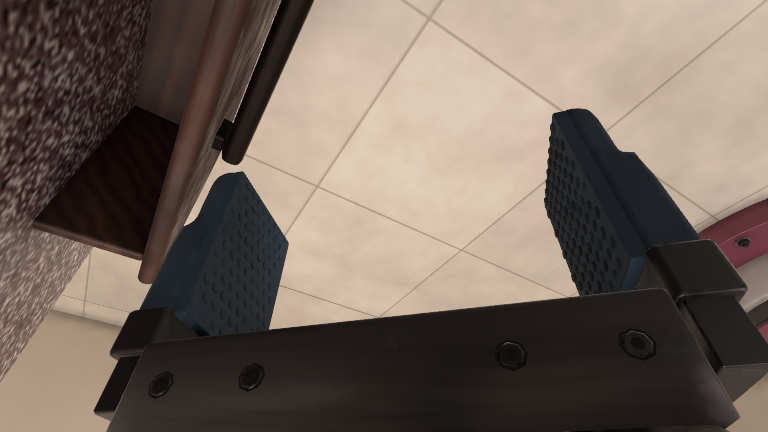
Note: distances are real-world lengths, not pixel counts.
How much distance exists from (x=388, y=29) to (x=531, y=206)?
1.425 ft

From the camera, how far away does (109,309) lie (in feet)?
3.477

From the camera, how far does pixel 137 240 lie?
0.306 meters

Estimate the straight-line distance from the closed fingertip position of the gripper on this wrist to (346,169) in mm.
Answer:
576

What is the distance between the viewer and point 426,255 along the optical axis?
873 millimetres

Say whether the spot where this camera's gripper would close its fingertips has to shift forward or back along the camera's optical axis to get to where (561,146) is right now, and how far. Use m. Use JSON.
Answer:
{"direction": "back", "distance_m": 0.028}

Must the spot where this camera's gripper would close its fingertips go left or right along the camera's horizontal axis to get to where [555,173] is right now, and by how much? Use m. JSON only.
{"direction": "right", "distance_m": 0.046}

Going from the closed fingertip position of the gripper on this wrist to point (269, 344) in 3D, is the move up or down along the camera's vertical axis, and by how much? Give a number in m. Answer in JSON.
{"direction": "down", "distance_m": 0.033}

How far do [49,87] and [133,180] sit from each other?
0.123m

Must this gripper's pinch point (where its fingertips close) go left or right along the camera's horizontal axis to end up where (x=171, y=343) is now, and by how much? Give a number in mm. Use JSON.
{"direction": "left", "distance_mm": 47}

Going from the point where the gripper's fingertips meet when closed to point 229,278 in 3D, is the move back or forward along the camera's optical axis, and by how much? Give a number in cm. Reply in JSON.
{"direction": "back", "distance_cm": 2.1}

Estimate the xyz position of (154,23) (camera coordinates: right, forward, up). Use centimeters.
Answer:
(-19.4, 32.8, 16.3)

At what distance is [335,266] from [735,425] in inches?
59.63

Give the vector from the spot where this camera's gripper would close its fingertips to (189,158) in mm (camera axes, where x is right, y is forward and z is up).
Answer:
(-117, 92, 24)

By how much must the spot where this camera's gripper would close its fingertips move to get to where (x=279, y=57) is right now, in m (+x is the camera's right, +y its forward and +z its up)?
(-0.065, 0.092, 0.082)

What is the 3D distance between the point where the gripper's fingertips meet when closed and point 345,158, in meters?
0.562

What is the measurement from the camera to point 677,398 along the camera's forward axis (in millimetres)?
51

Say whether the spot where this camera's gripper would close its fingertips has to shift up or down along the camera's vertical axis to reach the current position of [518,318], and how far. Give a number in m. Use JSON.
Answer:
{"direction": "down", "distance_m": 0.026}

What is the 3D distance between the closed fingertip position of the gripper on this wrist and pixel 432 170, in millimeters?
577

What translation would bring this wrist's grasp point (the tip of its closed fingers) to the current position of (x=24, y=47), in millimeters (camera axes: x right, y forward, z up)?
(-178, 56, 71)
